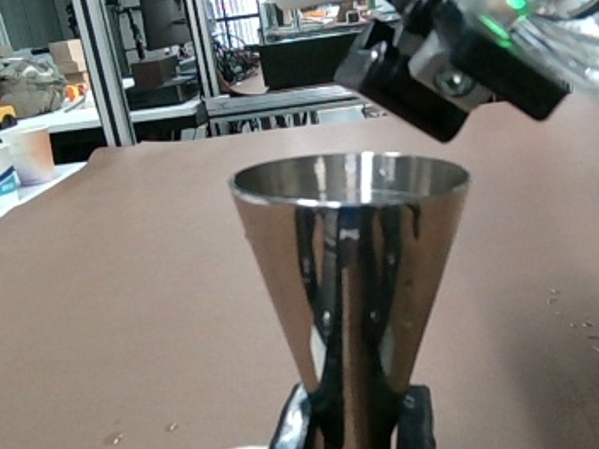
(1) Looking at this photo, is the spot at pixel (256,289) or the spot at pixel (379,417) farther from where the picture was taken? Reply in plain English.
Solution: Of the two, the spot at pixel (256,289) and the spot at pixel (379,417), the farther is the spot at pixel (256,289).
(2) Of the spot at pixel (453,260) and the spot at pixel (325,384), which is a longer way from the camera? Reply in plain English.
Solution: Of the spot at pixel (453,260) and the spot at pixel (325,384), the more distant from the viewpoint is the spot at pixel (453,260).
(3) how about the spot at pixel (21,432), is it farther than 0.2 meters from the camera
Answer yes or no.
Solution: Yes
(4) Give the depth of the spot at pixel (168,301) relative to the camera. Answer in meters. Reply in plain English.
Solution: From the lens, the spot at pixel (168,301) is about 0.553 meters away.
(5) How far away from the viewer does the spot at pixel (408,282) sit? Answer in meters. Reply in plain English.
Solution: From the lens, the spot at pixel (408,282) is about 0.118 meters away.
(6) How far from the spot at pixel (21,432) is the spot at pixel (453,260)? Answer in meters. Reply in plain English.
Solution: Taking depth into account, the spot at pixel (453,260) and the spot at pixel (21,432) are 0.319 meters apart.
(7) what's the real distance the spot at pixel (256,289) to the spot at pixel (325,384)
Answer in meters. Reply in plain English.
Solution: The spot at pixel (256,289) and the spot at pixel (325,384) are 0.413 meters apart.
